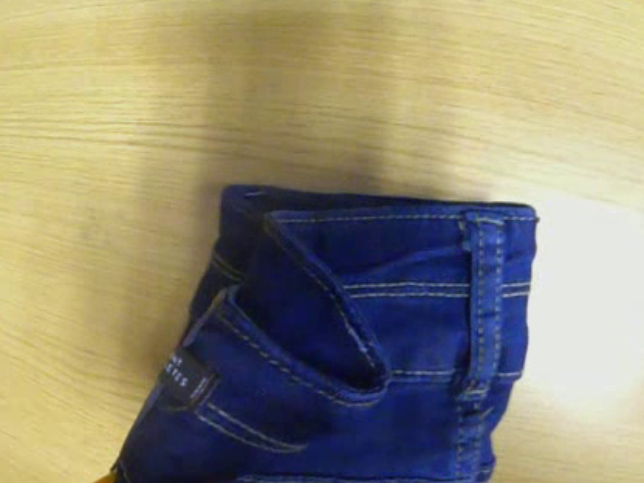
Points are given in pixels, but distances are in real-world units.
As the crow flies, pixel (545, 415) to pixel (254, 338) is 134 millimeters.
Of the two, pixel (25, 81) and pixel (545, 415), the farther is pixel (25, 81).
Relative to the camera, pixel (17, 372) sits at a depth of 222 millimeters.
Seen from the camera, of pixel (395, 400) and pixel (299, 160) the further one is pixel (299, 160).
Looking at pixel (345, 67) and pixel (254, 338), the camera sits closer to pixel (254, 338).
